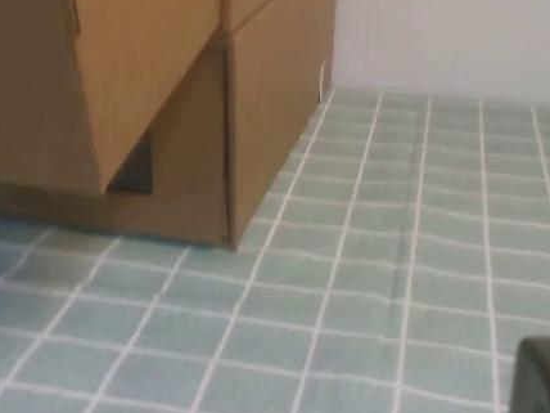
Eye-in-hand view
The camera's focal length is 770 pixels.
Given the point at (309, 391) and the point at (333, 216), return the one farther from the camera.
point at (333, 216)
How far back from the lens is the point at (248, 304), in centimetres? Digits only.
44.4
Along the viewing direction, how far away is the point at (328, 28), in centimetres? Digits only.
71.7
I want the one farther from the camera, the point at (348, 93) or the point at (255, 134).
point at (348, 93)
